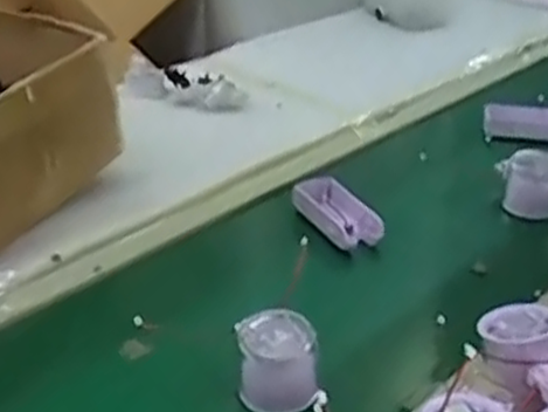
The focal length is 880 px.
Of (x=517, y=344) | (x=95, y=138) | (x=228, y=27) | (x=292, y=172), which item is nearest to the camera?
(x=517, y=344)

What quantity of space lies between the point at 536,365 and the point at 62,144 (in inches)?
18.40

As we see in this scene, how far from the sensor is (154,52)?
4.463 feet

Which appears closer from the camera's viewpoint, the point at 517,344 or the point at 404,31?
the point at 517,344

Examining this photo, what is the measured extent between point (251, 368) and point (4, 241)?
28.7 centimetres

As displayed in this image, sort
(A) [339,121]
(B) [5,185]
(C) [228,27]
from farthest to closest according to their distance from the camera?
(C) [228,27] → (A) [339,121] → (B) [5,185]

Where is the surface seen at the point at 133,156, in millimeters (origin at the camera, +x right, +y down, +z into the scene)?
(-177, -63, 1131)

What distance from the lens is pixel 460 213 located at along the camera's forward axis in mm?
928

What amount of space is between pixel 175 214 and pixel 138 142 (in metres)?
0.25

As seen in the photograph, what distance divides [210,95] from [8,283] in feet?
1.39

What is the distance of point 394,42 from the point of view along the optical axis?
1456mm

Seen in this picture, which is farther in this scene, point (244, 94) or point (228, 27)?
point (228, 27)

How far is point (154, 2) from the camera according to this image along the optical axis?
52.29 inches

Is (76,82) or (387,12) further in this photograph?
(387,12)

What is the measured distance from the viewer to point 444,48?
4.740 feet

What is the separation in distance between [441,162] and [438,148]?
0.126 feet

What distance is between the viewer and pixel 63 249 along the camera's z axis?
31.67 inches

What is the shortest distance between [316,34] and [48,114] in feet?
2.50

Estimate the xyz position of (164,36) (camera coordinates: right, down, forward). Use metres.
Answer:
(-0.166, -0.256, 1.353)

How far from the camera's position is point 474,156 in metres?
0.95

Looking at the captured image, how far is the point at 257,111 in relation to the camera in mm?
1111

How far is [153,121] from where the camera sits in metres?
1.12

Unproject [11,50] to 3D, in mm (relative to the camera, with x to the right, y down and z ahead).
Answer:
(-274, -162, 943)
